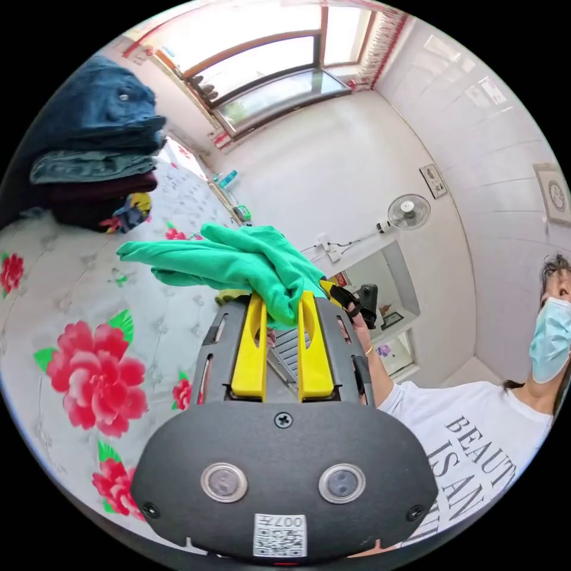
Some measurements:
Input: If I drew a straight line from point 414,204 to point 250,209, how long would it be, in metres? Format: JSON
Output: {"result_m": 2.199}
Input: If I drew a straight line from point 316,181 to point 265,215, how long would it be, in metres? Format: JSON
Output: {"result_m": 0.814}
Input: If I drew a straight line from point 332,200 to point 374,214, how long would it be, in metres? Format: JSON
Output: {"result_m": 0.600}
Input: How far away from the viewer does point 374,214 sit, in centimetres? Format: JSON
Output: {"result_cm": 194.6}
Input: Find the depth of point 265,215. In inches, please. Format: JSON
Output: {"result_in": 82.6}
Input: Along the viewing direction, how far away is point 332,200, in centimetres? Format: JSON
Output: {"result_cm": 196.0}
